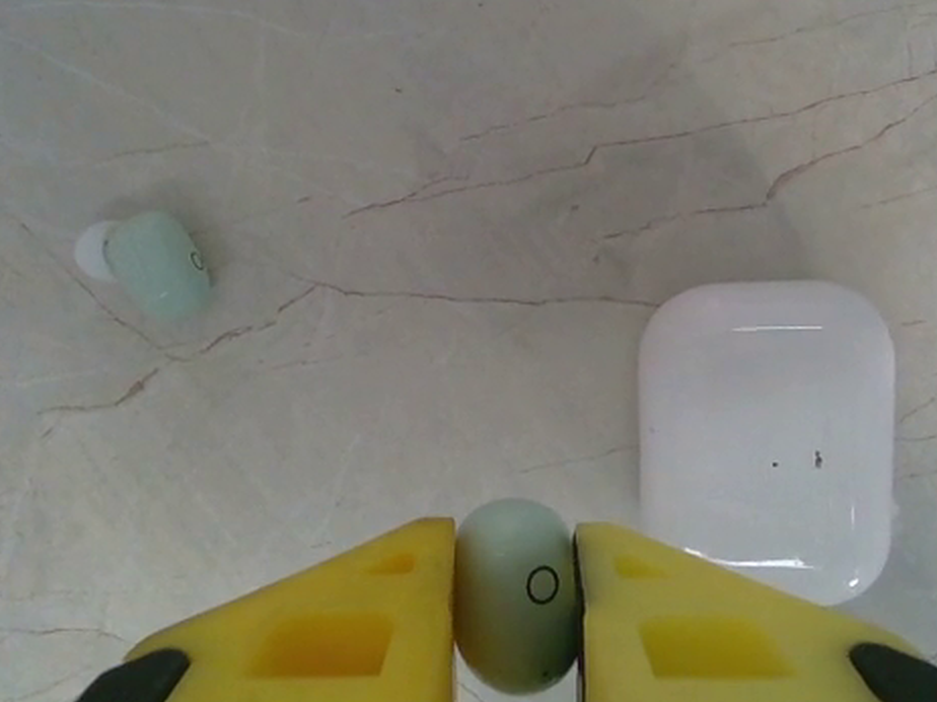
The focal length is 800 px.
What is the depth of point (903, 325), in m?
0.153
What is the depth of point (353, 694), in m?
0.058
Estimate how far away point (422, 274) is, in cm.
16.0
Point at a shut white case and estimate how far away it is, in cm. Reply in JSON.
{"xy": [767, 435], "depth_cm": 13.7}
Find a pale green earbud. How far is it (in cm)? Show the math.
Pixel: (516, 603)
Endpoints: (519, 498), (519, 694)
Size in the image = 694 − 498 = 196 px
Actual size ≈ 2.0 cm
Distance = focal length × actual size / size in the image = 800 × 2.0 / 196 = 8.2 cm
